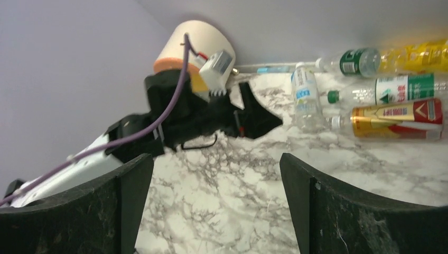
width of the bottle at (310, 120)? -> approx. 0.059 m
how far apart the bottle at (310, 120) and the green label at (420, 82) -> approx. 0.218 m
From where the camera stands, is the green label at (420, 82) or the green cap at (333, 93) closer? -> the green label
